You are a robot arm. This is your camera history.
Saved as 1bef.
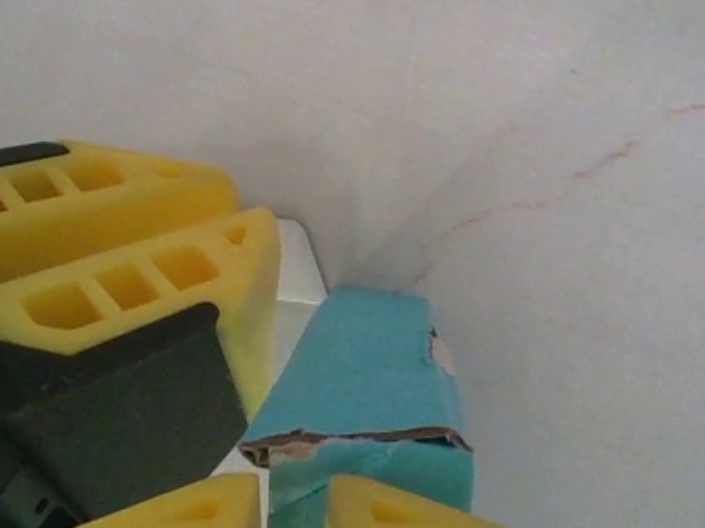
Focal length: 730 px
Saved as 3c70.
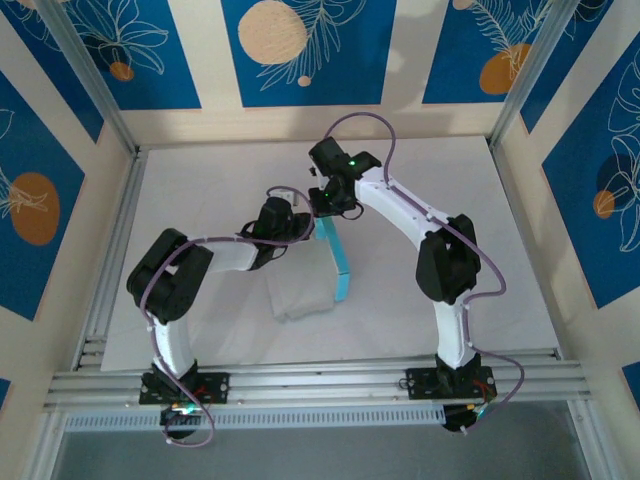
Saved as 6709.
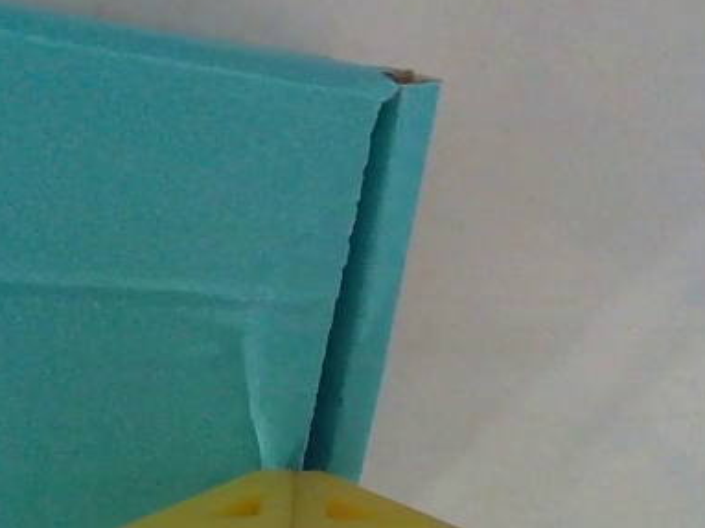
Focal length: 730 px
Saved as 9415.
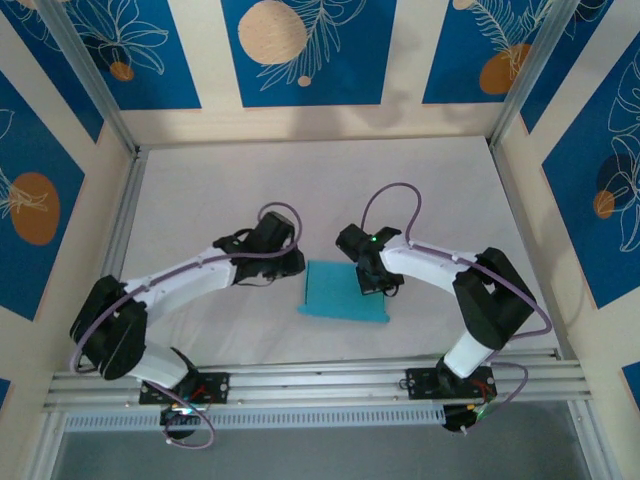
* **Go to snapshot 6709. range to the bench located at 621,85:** 12.2cm.
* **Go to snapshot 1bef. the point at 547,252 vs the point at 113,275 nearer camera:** The point at 113,275.
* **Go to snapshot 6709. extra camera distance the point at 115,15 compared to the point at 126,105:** 2.2cm.
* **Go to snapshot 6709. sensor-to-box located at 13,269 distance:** 7.5cm.
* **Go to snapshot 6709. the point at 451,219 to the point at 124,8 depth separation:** 2.6cm.
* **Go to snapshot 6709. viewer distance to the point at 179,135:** 7.5cm.
